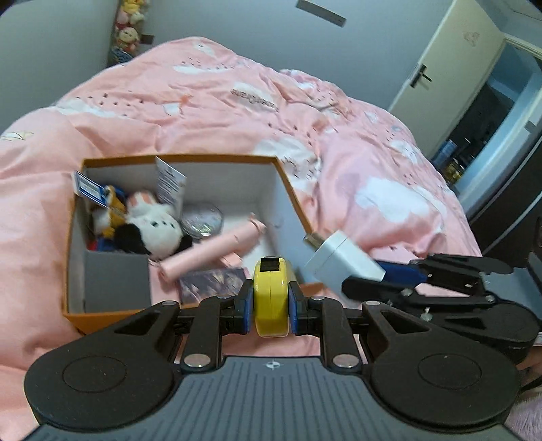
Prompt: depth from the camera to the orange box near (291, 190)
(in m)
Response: 0.361 m

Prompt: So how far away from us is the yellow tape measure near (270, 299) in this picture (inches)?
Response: 5.2 in

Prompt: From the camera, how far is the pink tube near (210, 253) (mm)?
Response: 332 mm

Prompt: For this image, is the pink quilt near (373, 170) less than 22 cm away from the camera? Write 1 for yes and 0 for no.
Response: 0

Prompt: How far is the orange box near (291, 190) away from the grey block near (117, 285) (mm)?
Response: 259 mm

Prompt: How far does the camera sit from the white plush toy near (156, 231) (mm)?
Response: 301 mm

